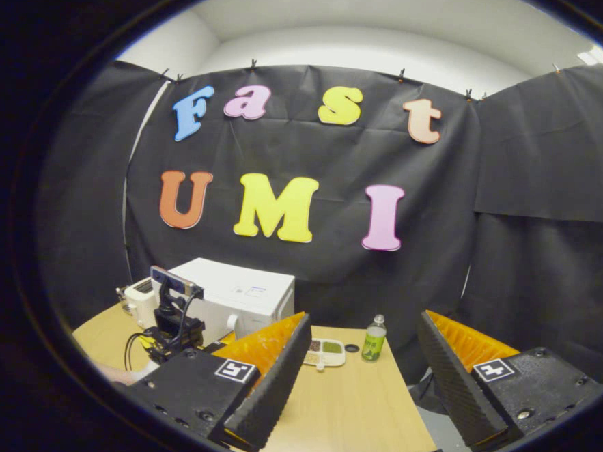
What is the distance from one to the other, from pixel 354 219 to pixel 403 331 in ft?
2.28

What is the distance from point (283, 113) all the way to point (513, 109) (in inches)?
43.26

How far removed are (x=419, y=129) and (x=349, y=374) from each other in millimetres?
1160

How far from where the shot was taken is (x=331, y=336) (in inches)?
28.96

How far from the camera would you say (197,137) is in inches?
37.38

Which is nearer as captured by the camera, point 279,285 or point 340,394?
point 340,394

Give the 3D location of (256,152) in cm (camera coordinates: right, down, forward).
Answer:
(-22.5, -37.7, 95.1)

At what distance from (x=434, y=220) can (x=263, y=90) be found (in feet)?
3.67

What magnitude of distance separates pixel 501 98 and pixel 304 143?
1.03 metres

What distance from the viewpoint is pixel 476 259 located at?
77.9 cm

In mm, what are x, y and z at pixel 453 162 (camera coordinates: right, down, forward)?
(689, -353, 807)

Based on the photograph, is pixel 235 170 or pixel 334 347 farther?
pixel 235 170

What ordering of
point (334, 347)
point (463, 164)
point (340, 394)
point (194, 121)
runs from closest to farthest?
point (340, 394) < point (334, 347) < point (463, 164) < point (194, 121)

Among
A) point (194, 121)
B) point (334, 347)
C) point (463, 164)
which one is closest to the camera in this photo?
point (334, 347)

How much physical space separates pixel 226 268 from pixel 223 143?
0.65 meters

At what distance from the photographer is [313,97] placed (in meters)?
0.90

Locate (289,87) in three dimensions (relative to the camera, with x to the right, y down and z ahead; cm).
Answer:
(-11.8, -79.5, 90.7)

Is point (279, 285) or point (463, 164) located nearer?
point (279, 285)

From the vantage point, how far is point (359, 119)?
876mm

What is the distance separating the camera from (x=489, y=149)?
0.69 meters

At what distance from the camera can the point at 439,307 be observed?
0.86 m

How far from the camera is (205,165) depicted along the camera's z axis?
0.96 meters

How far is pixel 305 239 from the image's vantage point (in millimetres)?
945
